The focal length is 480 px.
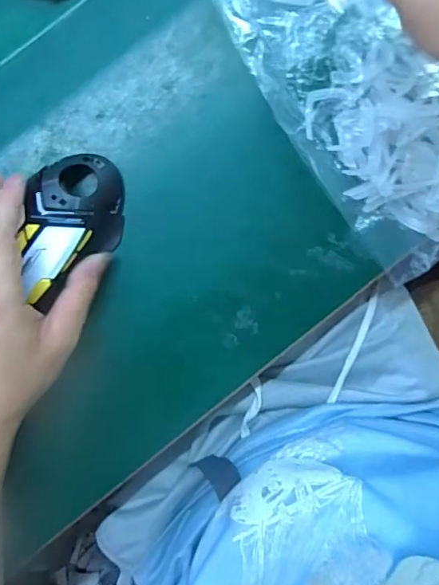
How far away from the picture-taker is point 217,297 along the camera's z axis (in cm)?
36.9

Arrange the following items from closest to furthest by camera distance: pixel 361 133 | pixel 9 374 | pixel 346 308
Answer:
pixel 9 374
pixel 361 133
pixel 346 308

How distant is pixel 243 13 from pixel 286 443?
33.1cm

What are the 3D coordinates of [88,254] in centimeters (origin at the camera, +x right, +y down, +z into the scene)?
(-9.2, -2.8, 33.8)

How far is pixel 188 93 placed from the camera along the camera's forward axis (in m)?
0.346

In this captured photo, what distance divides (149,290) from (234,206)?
9.1 centimetres

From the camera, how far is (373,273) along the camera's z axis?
36.5cm

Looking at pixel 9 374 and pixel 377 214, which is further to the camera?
pixel 377 214

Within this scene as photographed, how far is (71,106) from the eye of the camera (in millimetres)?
341

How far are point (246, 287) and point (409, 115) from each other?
17.3 cm

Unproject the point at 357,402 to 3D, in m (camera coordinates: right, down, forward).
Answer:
(0.116, 0.091, 0.424)

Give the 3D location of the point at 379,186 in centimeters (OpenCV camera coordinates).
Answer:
(11.6, -7.8, 34.2)

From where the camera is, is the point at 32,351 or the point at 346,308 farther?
the point at 346,308

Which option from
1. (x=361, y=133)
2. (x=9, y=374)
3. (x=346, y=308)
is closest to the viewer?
(x=9, y=374)

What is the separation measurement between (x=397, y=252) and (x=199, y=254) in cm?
14.8

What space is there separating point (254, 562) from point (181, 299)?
0.597 feet

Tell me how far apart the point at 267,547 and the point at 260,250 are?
0.661ft

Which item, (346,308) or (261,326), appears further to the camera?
(346,308)

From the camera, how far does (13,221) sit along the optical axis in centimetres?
29.6

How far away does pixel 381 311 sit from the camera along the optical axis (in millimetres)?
431

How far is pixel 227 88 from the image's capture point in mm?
342

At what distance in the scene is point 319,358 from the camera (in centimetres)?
43.8

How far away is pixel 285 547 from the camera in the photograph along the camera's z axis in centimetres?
34.8
